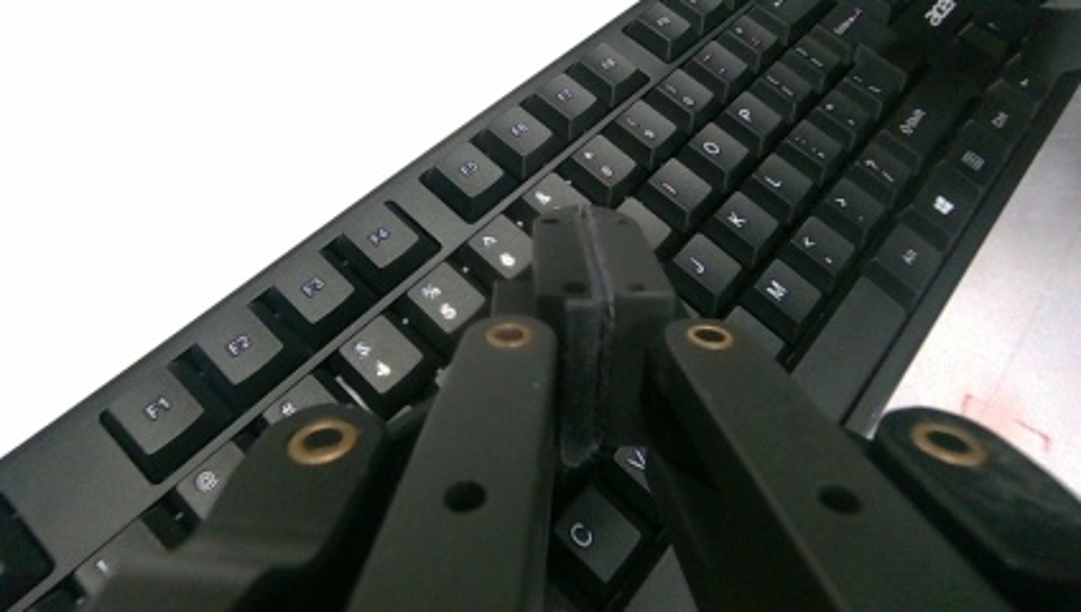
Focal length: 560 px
width across the key located at column 470, row 184: 1.7 centimeters.
camera range to the keyboard located at column 809, row 159: 15.6 centimeters.
the key located at column 470, row 184 depth (from camera): 13.7 centimeters.
